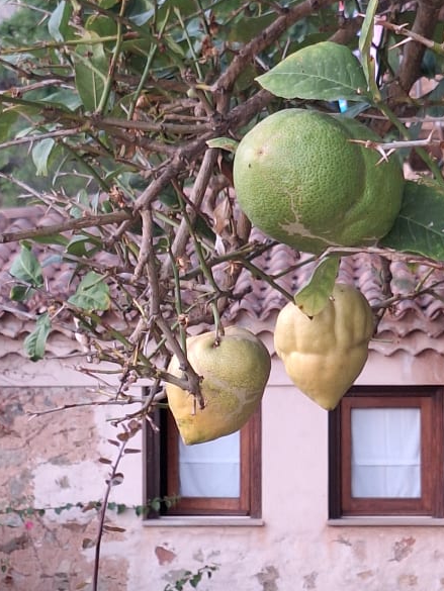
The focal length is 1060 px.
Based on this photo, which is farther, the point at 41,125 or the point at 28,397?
the point at 28,397

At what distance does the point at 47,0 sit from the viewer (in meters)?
1.47

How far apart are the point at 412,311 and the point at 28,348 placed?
477cm

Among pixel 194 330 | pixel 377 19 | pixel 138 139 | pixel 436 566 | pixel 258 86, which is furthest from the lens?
pixel 436 566

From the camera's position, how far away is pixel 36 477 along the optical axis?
612cm

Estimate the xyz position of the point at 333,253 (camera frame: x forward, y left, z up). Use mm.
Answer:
(797, -84, 32)

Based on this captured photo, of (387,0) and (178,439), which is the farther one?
(178,439)

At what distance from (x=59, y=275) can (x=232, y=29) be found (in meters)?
4.89

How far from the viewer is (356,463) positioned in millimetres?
6222

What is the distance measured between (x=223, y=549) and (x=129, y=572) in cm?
54

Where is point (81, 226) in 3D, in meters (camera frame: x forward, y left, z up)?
(0.95, 0.12, 0.06)

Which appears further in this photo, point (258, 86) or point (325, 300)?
point (258, 86)

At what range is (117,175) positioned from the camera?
1.28 m

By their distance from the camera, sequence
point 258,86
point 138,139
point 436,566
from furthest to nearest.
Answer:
point 436,566 > point 258,86 > point 138,139

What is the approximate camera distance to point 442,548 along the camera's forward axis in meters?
5.88

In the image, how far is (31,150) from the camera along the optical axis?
1.24 metres

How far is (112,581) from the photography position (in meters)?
5.97

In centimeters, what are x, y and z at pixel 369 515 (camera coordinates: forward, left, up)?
(610, -86, -129)

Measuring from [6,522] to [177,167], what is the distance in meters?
5.36

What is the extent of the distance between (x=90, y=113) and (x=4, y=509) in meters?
5.20

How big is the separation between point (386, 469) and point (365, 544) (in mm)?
493

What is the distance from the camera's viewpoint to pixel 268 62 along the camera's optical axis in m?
1.54

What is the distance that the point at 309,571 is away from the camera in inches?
234
